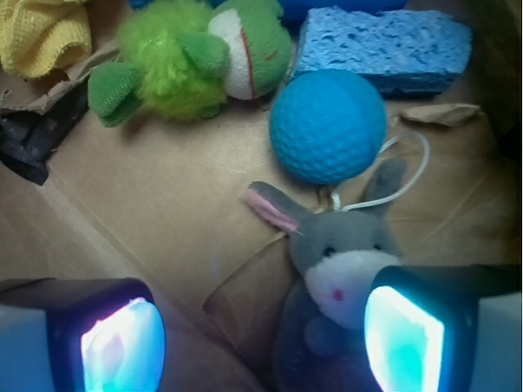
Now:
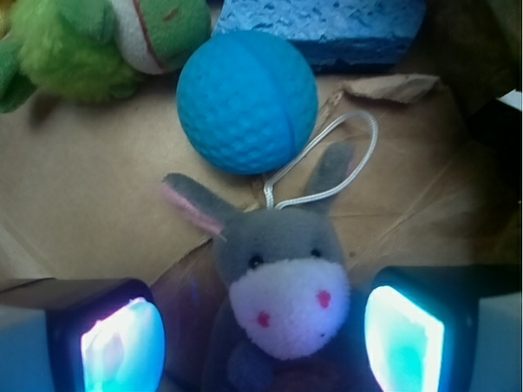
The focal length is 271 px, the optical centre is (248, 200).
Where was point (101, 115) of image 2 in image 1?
[188, 131]
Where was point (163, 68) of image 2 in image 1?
[254, 95]
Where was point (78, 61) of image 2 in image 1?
[193, 89]
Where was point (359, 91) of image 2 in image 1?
[413, 116]
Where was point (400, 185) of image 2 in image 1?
[443, 194]
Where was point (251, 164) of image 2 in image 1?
[334, 176]
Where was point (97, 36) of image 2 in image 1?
[216, 72]
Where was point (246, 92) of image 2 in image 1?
[341, 121]
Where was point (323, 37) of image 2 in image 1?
[387, 72]
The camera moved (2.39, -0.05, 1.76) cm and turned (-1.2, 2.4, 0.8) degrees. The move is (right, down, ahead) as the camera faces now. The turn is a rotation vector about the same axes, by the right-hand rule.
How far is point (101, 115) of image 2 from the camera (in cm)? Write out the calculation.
In image 1: (188, 131)
Lens distortion: small
Corrected for the turn = (188, 131) rotated by (1.2, -2.4, -0.8) degrees = (175, 125)
Parallax in x = 175 - 101 = 74 px
Pixels from centre = 175 - 248 = -73 px
Depth = (focal length · move right - pixels from centre · move ahead) / parallax = (271 · 2.39 - (-73) · 1.76) / 74 = (647.69 - (-128.48)) / 74 = 776.17 / 74 = 10.5 cm
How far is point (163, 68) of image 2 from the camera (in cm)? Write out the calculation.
In image 1: (254, 95)
Lens distortion: small
Corrected for the turn = (254, 95) rotated by (1.2, -2.4, -0.8) degrees = (241, 88)
Parallax in x = 241 - 163 = 78 px
Pixels from centre = 241 - 248 = -7 px
Depth = (focal length · move right - pixels from centre · move ahead) / parallax = (271 · 2.39 - (-7) · 1.76) / 78 = (647.69 - (-12.32)) / 78 = 660.01 / 78 = 8.5 cm
